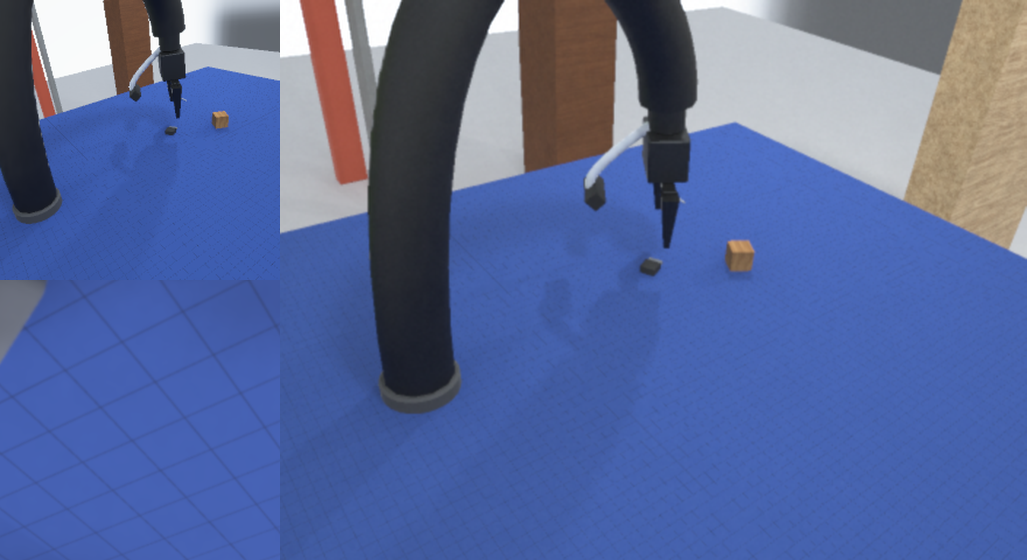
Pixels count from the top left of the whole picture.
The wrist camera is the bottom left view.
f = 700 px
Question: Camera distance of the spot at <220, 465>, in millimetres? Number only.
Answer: 180

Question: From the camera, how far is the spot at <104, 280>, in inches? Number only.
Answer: 5.2

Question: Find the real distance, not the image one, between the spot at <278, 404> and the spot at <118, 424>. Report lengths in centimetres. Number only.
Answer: 3.8

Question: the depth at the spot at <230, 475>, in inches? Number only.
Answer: 7.2

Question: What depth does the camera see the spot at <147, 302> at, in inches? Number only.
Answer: 5.4

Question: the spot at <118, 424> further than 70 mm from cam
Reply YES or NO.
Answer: YES

